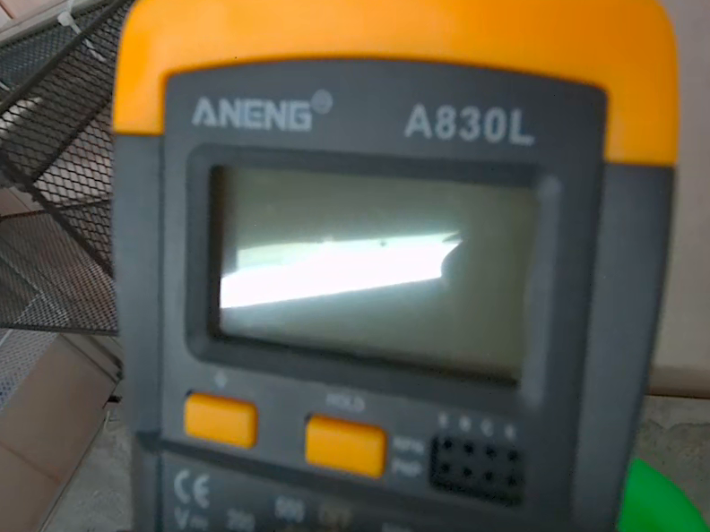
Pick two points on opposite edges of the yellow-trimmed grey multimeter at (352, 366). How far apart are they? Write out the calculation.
True span ≈ 6.1 cm
Edges: (126, 365), (647, 369)
Span in pixels = √((647 - 126)² + (369 - 365)²) = 521 px
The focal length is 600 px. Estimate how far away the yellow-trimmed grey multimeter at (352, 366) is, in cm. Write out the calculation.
Distance = focal length · true span / span in pixels = 600 · 6.1 / 521 = 7.0 cm
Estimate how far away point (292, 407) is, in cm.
7.1
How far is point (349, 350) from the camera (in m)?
0.071
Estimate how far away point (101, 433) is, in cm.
72.6
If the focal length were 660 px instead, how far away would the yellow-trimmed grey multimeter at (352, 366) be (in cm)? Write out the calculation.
Distance = focal length · true span / span in pixels = 660 · 6.1 / 521 = 7.7 cm
